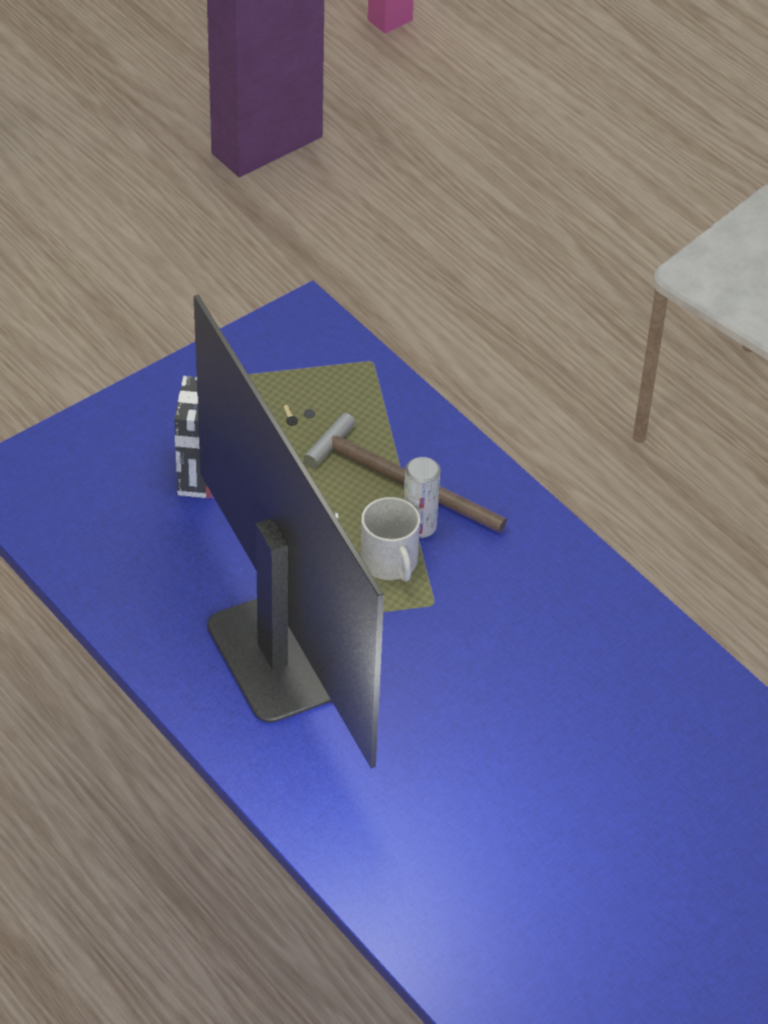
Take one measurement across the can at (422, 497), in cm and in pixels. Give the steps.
Physical size: about 5.2 cm
Opposite edges: (404, 496), (438, 498)
Size in the image = sqrt((438 - 404)^2 + (498 - 496)^2) = 34 px
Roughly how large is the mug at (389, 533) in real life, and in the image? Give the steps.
Physical size: about 12.4 cm
Opposite edges: (387, 579), (392, 497)
Size in the image = sqrt((392 - 387)^2 + (579 - 497)^2) = 82 px
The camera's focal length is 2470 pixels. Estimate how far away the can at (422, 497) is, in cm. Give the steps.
Depth = focal length * physical size / size in the image = 2470 * 5.2 / 34 = 377.8 cm
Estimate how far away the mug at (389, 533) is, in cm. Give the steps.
Depth = focal length * physical size / size in the image = 2470 * 12.4 / 82 = 373.5 cm
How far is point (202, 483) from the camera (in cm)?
383.2
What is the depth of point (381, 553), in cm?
371.1
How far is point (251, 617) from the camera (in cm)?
368.5
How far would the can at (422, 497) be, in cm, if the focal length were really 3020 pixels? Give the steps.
Depth = focal length * physical size / size in the image = 3020 * 5.2 / 34 = 461.9 cm
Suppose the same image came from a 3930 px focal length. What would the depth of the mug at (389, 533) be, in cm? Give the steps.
Depth = focal length * physical size / size in the image = 3930 * 12.4 / 82 = 594.3 cm
